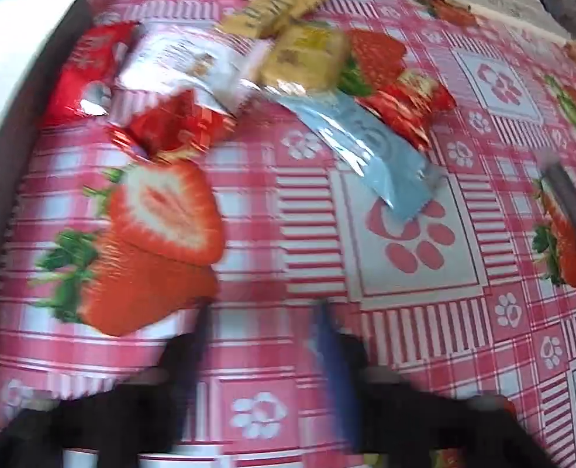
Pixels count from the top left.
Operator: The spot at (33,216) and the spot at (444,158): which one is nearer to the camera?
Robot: the spot at (33,216)
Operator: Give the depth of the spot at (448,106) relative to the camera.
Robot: approximately 18.2 cm
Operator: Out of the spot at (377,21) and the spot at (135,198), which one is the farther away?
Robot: the spot at (377,21)
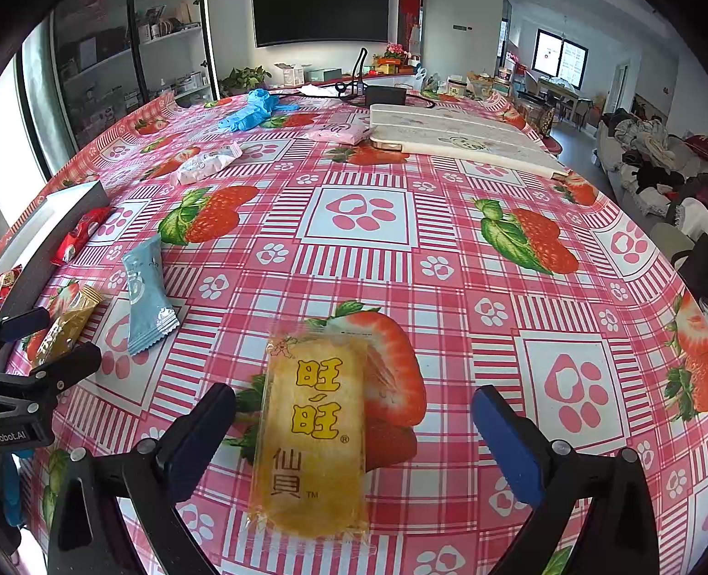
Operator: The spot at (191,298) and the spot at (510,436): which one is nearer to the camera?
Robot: the spot at (510,436)
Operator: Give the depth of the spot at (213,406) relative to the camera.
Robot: approximately 8.2 cm
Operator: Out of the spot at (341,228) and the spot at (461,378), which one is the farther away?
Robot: the spot at (341,228)
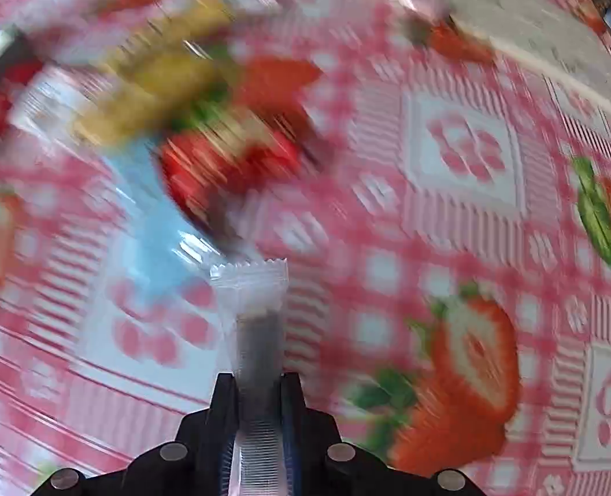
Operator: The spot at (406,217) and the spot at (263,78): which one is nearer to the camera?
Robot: the spot at (406,217)
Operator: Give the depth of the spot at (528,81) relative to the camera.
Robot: approximately 21.3 cm
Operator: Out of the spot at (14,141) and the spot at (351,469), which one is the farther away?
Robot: the spot at (14,141)
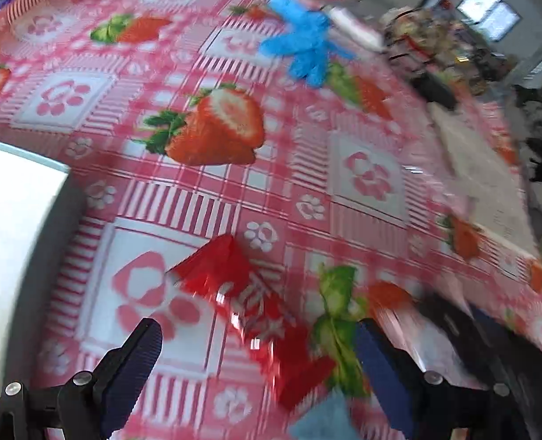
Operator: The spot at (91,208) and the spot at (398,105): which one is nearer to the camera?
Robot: the spot at (91,208)
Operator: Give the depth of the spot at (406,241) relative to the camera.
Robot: approximately 19.0 cm
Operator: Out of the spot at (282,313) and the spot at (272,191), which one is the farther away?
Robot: the spot at (272,191)
